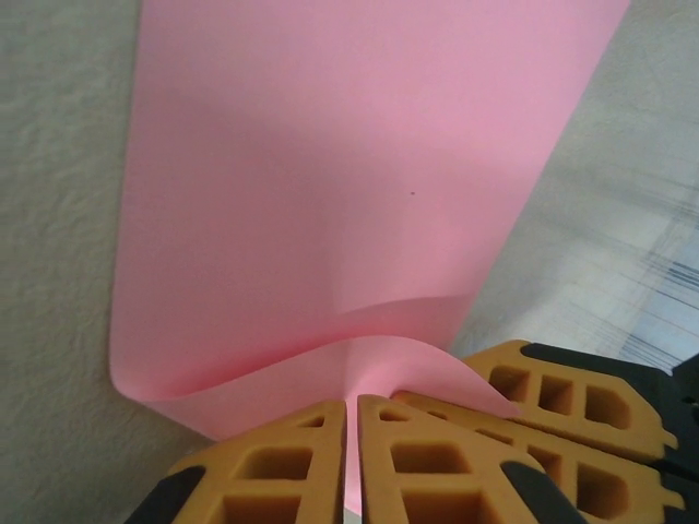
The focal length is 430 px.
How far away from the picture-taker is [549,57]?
0.10 metres

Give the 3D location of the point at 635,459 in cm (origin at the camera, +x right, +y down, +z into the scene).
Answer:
(6.8, 4.7, 9.8)

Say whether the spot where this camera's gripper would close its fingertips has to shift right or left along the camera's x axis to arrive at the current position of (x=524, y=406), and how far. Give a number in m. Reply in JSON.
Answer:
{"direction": "right", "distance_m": 0.045}

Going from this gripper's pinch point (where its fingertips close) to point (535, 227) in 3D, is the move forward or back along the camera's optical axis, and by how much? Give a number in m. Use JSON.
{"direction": "forward", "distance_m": 0.049}

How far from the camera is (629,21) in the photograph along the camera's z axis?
0.391 ft

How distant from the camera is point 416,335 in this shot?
118mm

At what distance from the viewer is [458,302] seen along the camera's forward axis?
0.13 meters

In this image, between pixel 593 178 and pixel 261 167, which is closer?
pixel 261 167

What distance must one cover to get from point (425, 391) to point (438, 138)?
6.7cm

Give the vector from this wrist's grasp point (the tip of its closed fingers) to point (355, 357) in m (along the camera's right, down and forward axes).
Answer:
(0.002, -0.012, 0.004)

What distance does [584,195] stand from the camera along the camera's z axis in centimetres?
16.3

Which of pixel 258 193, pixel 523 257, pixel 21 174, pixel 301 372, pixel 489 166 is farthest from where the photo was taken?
pixel 523 257

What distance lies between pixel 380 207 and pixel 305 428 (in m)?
0.04

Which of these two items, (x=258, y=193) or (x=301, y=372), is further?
(x=301, y=372)

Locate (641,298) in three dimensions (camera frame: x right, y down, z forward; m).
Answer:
(0.324, 0.043, 0.460)

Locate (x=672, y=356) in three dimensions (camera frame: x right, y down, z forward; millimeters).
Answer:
(440, 131, 566)

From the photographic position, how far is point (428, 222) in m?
0.10

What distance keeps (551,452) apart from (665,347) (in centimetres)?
61.4

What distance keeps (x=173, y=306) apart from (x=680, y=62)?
0.687ft

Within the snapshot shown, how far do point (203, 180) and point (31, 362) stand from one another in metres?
0.03

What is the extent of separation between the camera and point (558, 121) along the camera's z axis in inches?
4.67

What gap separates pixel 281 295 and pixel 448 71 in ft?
0.17

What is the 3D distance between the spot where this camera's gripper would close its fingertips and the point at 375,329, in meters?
0.02

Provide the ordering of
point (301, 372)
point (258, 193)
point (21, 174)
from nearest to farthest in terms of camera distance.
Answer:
point (21, 174)
point (258, 193)
point (301, 372)

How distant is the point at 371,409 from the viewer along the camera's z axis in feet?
0.27

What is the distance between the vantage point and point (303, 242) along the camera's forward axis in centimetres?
7.4

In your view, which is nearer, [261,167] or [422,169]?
[261,167]
